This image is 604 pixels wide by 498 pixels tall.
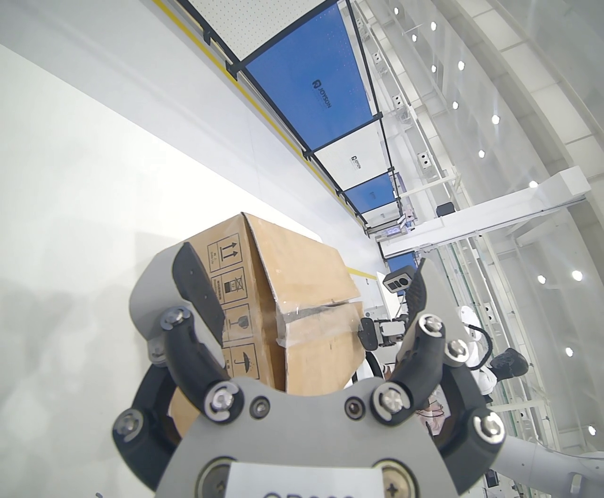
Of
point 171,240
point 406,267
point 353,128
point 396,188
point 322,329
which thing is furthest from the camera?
point 396,188

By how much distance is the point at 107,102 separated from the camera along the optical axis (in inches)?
36.02

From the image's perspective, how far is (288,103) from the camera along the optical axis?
2465mm

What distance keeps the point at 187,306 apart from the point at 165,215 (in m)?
0.321

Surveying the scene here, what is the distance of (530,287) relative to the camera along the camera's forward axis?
16.012 feet

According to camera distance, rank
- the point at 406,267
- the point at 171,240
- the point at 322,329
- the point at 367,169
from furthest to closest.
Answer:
the point at 367,169 → the point at 406,267 → the point at 171,240 → the point at 322,329

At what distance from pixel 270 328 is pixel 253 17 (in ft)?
7.982

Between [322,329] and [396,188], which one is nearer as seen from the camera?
[322,329]

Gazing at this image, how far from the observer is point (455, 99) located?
203.46 inches

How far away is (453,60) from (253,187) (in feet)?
19.456

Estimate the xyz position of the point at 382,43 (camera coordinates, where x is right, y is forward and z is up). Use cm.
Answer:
(183.7, 529.7, 512.9)

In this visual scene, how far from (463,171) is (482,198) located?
0.800 meters

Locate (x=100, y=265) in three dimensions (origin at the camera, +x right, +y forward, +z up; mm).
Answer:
(-238, 247, -18)

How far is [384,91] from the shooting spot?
5.280 m

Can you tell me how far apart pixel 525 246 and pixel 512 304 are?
1392 millimetres

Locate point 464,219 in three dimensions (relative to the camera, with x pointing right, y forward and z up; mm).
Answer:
(3609, 5116, 689)

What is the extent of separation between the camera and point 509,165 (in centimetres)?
447.6

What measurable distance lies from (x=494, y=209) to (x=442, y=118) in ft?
9.365

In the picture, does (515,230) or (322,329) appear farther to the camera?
(515,230)

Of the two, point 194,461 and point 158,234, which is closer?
point 194,461

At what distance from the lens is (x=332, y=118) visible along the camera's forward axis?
275.8 cm

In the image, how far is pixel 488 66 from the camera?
13.021ft

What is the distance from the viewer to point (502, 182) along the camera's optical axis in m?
4.838
